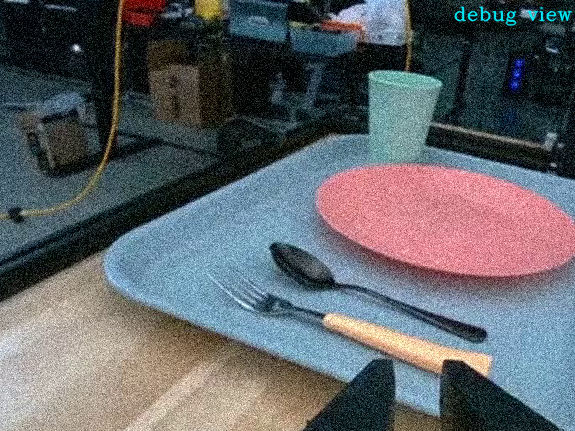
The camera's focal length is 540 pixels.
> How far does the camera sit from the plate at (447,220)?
around 53.8 centimeters
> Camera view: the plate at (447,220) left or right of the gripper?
right
